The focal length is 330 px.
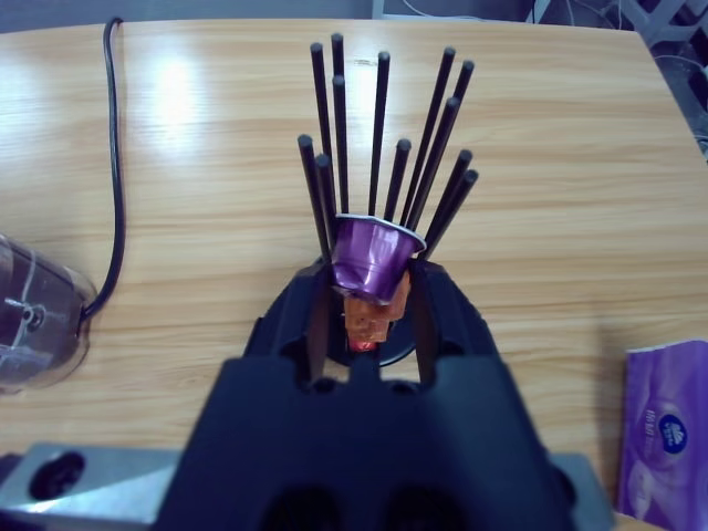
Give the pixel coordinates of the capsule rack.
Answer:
(395, 178)

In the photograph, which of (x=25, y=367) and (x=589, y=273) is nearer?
(x=25, y=367)

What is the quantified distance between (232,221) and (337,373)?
0.167 metres

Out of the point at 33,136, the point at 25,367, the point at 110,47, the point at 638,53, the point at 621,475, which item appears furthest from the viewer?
the point at 638,53

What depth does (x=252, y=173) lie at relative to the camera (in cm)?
31.5

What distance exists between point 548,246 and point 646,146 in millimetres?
192

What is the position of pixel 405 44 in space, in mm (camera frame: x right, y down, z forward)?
(50, -282, 389)

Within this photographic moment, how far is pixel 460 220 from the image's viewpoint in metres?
0.312

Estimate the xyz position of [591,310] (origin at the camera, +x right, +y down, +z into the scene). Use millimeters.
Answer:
(202, 26, 290)

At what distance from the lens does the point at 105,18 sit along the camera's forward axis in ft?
4.887

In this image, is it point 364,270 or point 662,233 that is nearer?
point 364,270

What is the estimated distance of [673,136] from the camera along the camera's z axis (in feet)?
1.210

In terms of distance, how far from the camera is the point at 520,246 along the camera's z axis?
30.7cm

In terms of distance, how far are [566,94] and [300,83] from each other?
0.306 metres

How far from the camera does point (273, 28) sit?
0.385 m

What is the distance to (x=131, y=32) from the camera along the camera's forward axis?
1.214 feet

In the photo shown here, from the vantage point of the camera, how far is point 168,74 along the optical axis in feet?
1.152

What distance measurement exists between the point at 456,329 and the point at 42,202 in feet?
1.276
